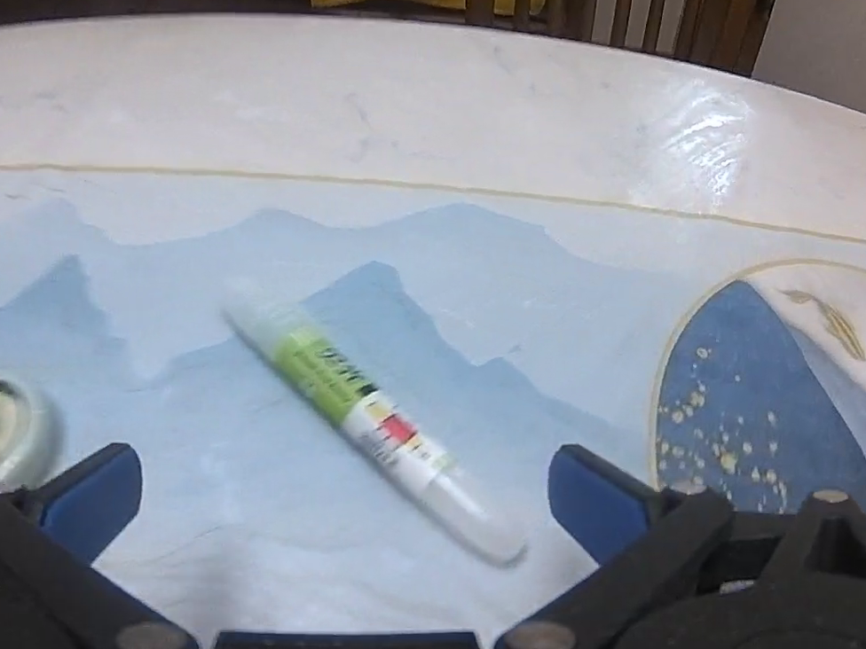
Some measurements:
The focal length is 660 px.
Let me know whether the glue at pixel (281, 332) exceeds 40 mm in width.
No
